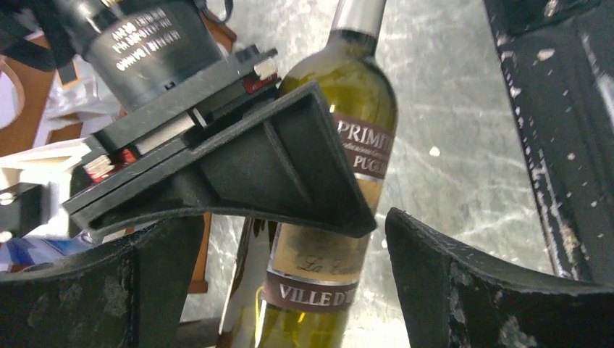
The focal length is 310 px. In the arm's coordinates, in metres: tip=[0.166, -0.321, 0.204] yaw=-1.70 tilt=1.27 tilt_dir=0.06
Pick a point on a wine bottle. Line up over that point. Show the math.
Wine bottle: at (295, 307)
Spot straight below the gripper: (293, 212)
Offset right in the picture ≈ -0.008 m
Offset up in the picture ≈ -0.043 m
Picture right, in the arm's axes = (cos(yaw), sin(yaw)) = (cos(-1.70), sin(-1.70)) = (-0.129, -0.992)
Picture up, in the arm's axes = (-sin(yaw), cos(yaw)) = (0.992, -0.129)
Move = offset right * picture right + offset up * picture up = -0.008 * (-0.129, -0.992) + (-0.043) * (0.992, -0.129) = (-0.042, 0.013) m
Goal = tip + move = (0.166, -0.321) + (-0.042, 0.013) = (0.124, -0.308) m
Length of the move = sqrt((-0.042)^2 + 0.013^2) = 0.044 m
Lined up already (within 0.02 m)? 0.044 >= 0.02, so no
